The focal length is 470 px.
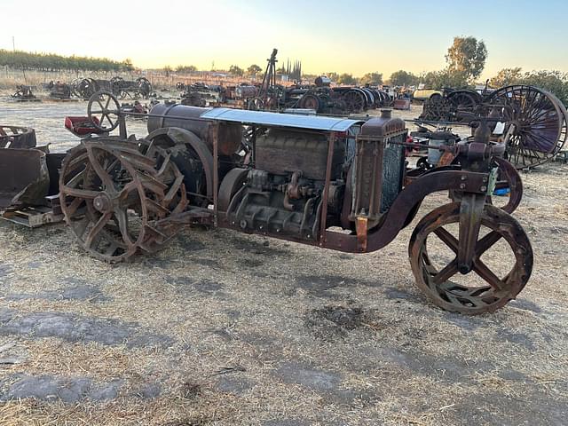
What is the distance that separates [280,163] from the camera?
4477mm

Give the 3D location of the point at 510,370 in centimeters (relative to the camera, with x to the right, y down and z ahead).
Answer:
(160, 111, 330)

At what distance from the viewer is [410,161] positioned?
39.9ft

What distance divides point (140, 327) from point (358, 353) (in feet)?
5.57

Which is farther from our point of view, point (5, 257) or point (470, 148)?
point (5, 257)

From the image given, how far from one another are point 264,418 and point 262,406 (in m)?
0.11

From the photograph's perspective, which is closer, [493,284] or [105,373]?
[105,373]

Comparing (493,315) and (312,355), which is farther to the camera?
(493,315)

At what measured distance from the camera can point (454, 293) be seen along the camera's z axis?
4.28 metres

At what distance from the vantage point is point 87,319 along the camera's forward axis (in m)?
3.76

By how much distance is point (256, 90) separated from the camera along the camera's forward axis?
2406 centimetres

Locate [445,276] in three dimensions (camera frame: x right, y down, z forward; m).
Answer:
(1.43, 0.57, 4.15)

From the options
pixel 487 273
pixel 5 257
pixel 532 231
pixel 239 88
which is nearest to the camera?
pixel 487 273

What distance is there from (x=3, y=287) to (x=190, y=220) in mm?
1779

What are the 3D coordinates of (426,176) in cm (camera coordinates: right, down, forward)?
(118, -31, 387)

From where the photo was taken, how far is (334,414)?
279 centimetres

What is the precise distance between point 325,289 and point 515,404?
6.30 feet

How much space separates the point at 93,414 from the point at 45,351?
0.84 m

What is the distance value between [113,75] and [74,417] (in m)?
51.4

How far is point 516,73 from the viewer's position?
135 ft

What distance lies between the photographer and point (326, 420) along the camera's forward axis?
108 inches

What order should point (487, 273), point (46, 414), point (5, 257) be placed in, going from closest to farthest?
point (46, 414) → point (487, 273) → point (5, 257)

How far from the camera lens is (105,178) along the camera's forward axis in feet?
15.6
